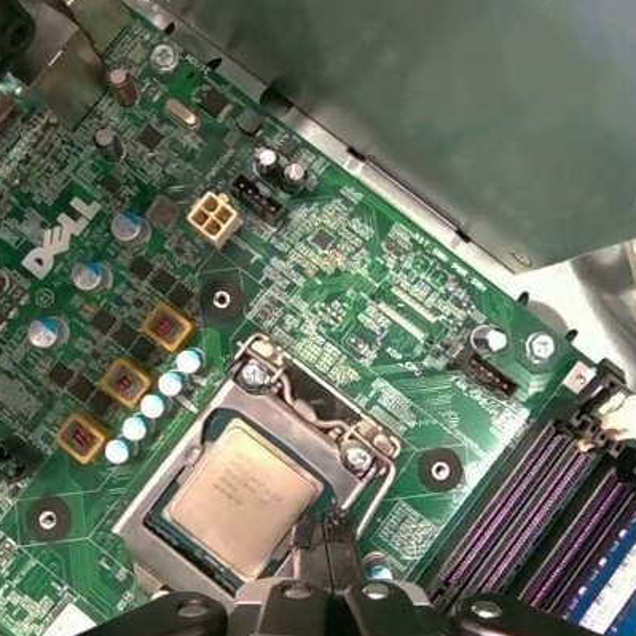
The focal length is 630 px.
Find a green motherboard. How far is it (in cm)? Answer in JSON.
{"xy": [77, 343], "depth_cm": 17.4}
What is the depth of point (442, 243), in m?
0.183
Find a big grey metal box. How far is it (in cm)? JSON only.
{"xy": [445, 56], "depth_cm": 11.5}
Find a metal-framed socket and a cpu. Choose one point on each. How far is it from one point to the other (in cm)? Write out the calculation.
Metal-framed socket: pixel (273, 384), depth ~ 17.0 cm
Cpu: pixel (243, 496), depth ~ 16.5 cm
Gap in the image plane ~ 3.0 cm
Depth gap = 17.0 - 16.5 = 0.5 cm
Distance = sqrt(gap in the image plane**2 + depth gap**2) = sqrt(3.0**2 + 0.5**2) = 3.0 cm
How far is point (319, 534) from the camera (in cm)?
14.1
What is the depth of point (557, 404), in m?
0.169
